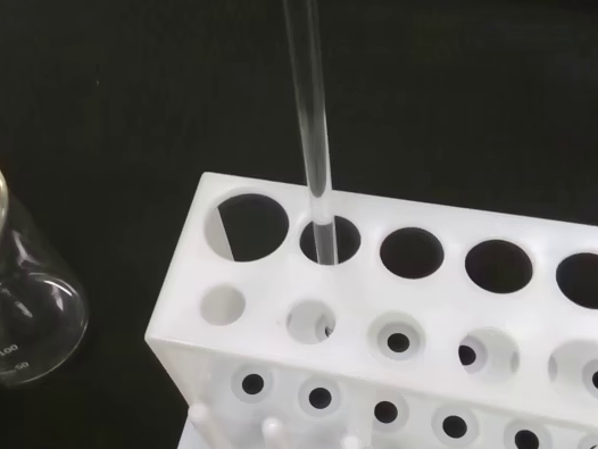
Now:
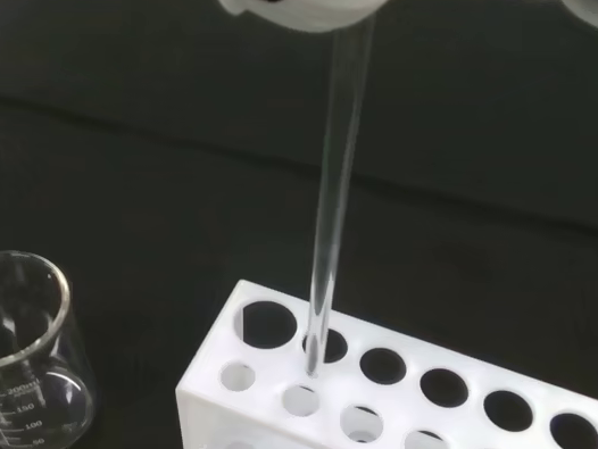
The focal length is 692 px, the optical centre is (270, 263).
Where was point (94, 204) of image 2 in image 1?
[54, 68]
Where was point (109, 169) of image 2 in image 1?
[67, 22]
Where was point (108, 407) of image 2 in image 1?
[103, 312]
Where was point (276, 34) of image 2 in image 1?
out of view
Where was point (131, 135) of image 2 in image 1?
out of view
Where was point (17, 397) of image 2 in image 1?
out of view
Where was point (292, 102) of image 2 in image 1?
out of view
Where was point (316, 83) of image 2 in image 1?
out of view
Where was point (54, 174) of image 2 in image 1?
[2, 38]
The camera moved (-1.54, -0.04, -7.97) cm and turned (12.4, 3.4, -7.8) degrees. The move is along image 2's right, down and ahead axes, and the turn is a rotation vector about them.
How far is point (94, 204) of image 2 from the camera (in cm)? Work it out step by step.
Match in image 1: (54, 68)
Lens distortion: small
With the camera's turn undone = (54, 68) rotated by (-12.4, -3.4, 7.8) degrees = (36, 191)
Shift in x = 36 − 94 = -58 px
Pixels from centre = 36 − 270 = -234 px
Depth = (focal length × move right − pixels from centre × move ahead) ÷ shift = (692 × (-1.54) − (-234) × (-7.97)) ÷ (-58) = (-1065.68 − 1864.98) ÷ (-58) = -2930.66 ÷ (-58) = 50.5 cm
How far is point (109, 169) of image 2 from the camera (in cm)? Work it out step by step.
Match in image 1: (67, 22)
Lens distortion: small
With the camera's turn undone = (67, 22) rotated by (-12.4, -3.4, 7.8) degrees = (57, 151)
Shift in x = 57 − 109 = -52 px
Pixels from centre = 57 − 270 = -213 px
Depth = (focal length × move right − pixels from centre × move ahead) ÷ shift = (692 × (-1.54) − (-213) × (-7.97)) ÷ (-52) = (-1065.68 − 1697.61) ÷ (-52) = -2763.29 ÷ (-52) = 53.1 cm
